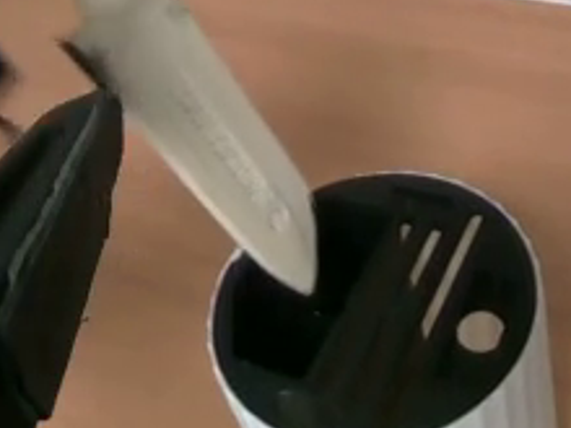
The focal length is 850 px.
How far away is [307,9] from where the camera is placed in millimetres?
858

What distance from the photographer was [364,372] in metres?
0.346

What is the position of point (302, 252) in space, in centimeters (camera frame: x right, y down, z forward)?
(0.9, 1.7, 38.6)

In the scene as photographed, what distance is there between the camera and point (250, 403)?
1.145 feet

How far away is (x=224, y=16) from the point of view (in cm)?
88.9

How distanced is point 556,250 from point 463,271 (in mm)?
217

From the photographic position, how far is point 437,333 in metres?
0.365

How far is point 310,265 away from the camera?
1.288 ft

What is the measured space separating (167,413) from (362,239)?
8.93 inches

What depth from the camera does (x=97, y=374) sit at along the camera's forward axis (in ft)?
1.989

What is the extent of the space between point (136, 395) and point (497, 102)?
361 millimetres

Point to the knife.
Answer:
(180,94)

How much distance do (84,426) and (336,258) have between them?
256 millimetres

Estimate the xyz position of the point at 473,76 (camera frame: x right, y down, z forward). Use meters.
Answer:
(0.165, -0.121, 0.723)

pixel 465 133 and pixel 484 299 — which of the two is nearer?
pixel 484 299

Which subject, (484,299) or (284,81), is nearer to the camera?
(484,299)

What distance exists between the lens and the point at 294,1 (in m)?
0.873
